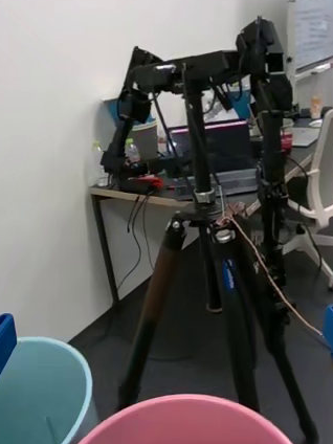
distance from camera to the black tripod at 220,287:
2.6 feet
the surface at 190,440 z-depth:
1.0 feet
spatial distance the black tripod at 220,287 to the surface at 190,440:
1.6 feet
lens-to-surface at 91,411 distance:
1.1 feet
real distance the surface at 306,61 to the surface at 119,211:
6.6 feet
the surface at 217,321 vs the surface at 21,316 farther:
the surface at 217,321
